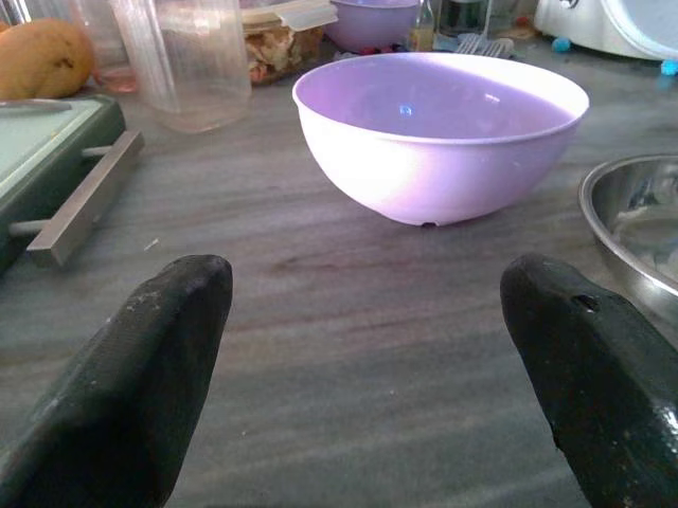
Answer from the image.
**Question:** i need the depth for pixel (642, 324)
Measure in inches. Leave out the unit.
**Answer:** 2.6

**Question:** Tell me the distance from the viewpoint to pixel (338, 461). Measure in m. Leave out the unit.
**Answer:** 0.119

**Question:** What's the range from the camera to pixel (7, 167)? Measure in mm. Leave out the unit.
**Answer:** 224

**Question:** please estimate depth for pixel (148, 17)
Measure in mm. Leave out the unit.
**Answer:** 280

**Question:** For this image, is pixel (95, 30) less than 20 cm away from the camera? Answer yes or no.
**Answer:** no

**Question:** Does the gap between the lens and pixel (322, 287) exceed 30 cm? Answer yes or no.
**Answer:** no

